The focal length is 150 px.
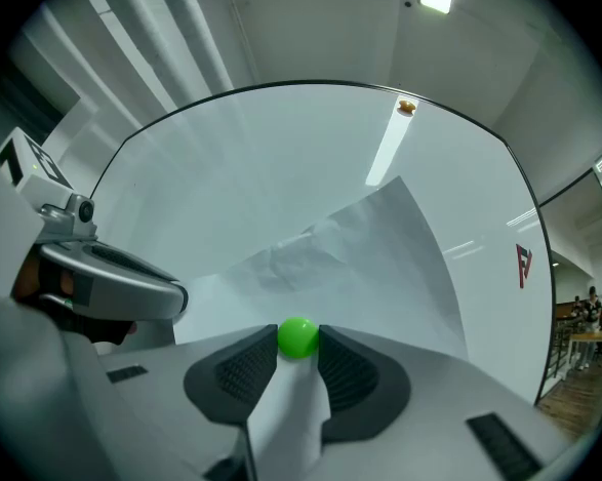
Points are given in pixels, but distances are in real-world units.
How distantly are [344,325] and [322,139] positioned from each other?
7.57 inches

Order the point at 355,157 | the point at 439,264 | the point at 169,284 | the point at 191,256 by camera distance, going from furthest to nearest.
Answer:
the point at 355,157, the point at 191,256, the point at 439,264, the point at 169,284

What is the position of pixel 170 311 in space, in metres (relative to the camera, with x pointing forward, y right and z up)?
(0.082, -0.091, -0.049)

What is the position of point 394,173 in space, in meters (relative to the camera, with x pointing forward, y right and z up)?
(0.142, 0.097, 0.070)

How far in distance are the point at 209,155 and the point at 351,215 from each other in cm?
20.0

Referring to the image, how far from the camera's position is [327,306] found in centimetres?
10.7

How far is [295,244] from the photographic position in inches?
4.84

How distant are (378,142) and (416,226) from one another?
0.114 m

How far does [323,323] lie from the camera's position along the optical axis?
0.102 m

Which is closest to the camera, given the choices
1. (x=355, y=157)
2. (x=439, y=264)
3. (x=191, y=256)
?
(x=439, y=264)

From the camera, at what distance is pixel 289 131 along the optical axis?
177mm

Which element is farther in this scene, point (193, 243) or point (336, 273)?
point (193, 243)

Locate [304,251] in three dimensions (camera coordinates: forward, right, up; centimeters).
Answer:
(12.1, 0.2, -0.9)

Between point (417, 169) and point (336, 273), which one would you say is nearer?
point (336, 273)

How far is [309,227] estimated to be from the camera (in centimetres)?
12.8

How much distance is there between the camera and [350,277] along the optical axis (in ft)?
0.369

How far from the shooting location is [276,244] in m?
0.126

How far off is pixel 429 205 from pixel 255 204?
0.557 feet

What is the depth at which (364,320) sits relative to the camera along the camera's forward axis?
101 millimetres

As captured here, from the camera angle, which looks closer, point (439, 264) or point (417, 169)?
point (439, 264)

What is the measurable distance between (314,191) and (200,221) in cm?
11.9

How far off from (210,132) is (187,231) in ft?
0.586

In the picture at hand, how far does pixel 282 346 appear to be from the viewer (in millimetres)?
105
